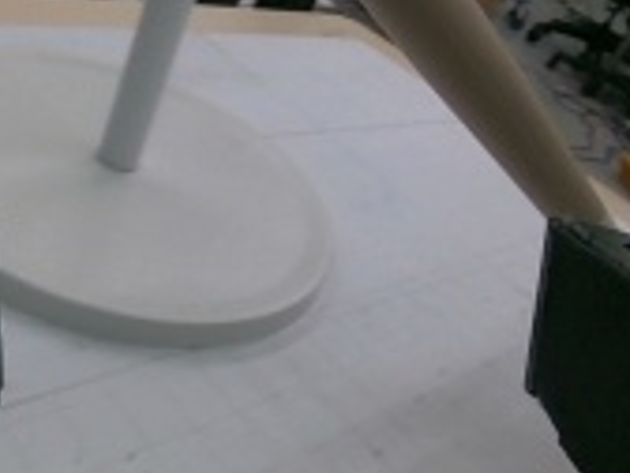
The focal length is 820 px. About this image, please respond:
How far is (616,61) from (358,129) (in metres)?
3.638

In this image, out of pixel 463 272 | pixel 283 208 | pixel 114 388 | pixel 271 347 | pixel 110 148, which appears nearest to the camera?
pixel 114 388

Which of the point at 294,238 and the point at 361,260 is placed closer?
the point at 294,238

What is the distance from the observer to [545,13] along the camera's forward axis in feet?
13.247

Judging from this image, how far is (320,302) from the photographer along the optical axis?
14.01 inches

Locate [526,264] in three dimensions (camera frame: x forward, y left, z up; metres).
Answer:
(0.477, -0.115, -0.016)

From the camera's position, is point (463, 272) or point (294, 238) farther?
point (463, 272)

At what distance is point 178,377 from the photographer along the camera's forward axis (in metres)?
0.279

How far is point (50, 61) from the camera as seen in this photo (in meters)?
0.407

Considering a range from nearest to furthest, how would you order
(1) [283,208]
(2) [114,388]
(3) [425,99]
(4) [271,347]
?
(2) [114,388]
(4) [271,347]
(1) [283,208]
(3) [425,99]

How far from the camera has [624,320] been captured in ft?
0.301

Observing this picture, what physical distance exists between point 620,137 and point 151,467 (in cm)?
337.9

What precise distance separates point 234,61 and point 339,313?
0.835 feet

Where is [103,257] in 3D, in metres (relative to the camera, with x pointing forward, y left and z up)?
(0.297, 0.080, -0.008)

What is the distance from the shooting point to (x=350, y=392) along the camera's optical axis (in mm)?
315

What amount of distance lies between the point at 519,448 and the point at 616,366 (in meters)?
0.255

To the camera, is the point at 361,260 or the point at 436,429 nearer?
the point at 436,429

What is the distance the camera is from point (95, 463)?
234 millimetres

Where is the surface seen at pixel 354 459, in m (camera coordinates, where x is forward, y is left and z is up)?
(0.286, -0.012, -0.077)

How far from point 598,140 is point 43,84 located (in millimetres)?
3067

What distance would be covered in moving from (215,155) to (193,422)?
0.168 m

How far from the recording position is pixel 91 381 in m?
0.260

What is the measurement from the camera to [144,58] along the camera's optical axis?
1.065 ft
